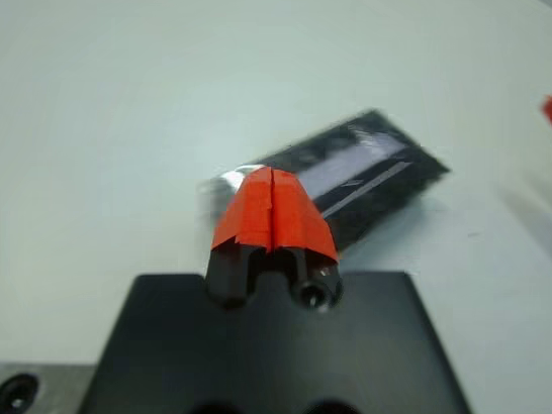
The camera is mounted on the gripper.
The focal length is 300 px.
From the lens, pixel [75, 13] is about 203 mm away.
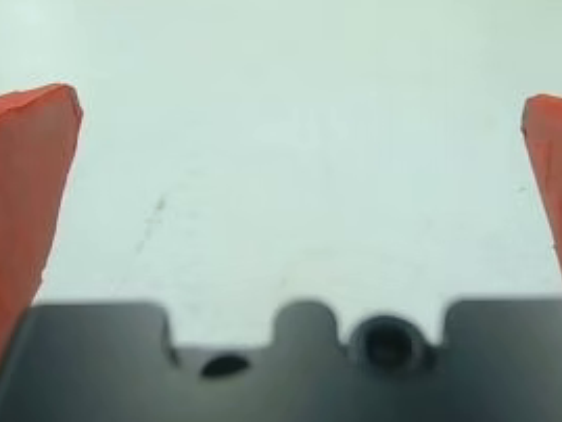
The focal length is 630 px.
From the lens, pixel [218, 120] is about 316 mm away.
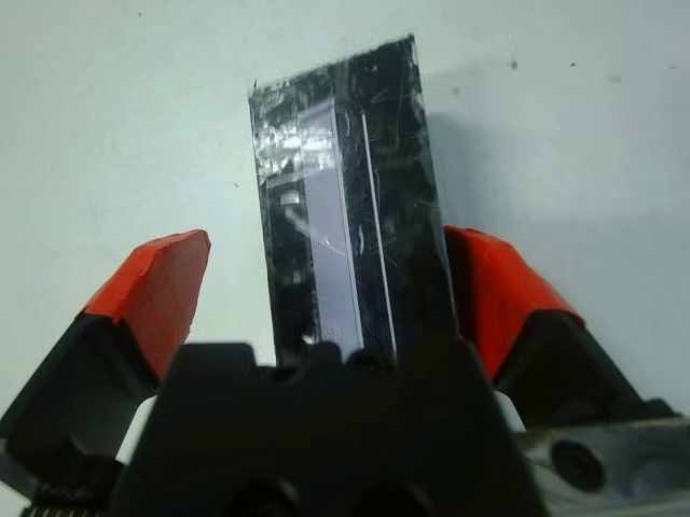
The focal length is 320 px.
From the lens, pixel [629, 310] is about 86 mm away.
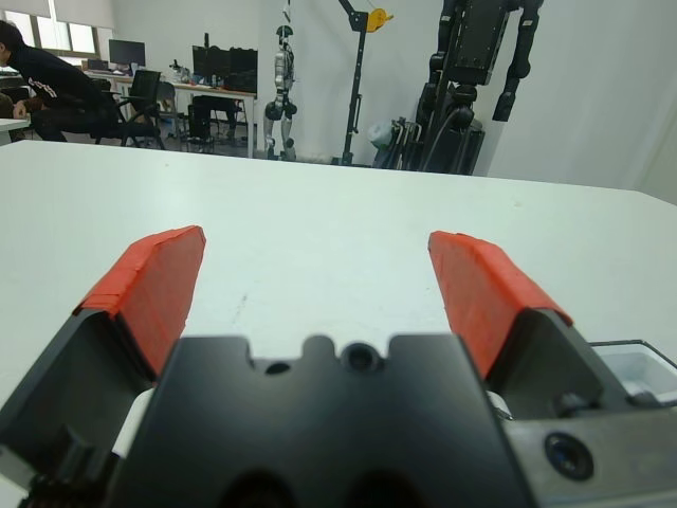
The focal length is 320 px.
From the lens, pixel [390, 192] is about 549 mm away.
